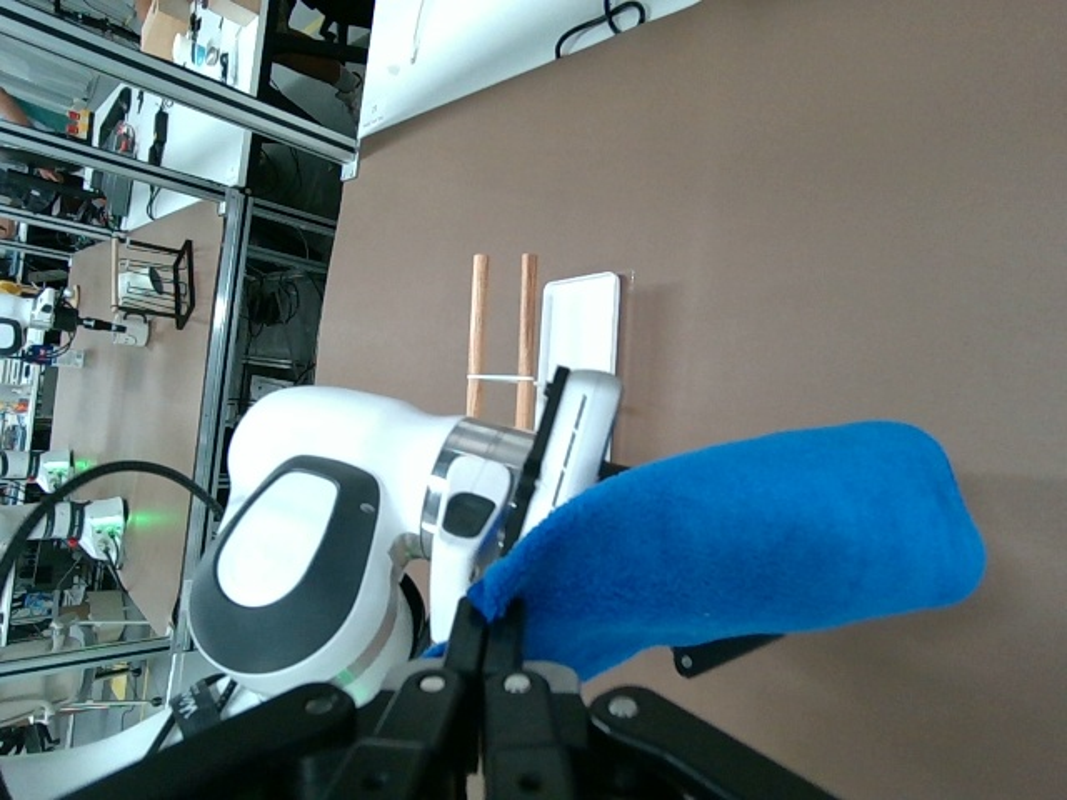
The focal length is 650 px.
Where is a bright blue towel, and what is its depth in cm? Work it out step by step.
Pixel: (817, 529)
Edge pixels: (702, 451), (739, 633)
Size in pixels = √((739 - 702)² + (633 - 451)²) = 186 px
True size ≈ 5.5 cm
Distance = focal length × true size / size in pixels = 650 × 5.5 / 186 = 19.2 cm
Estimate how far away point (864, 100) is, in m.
0.517
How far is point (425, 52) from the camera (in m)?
1.017
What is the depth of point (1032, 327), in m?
0.425
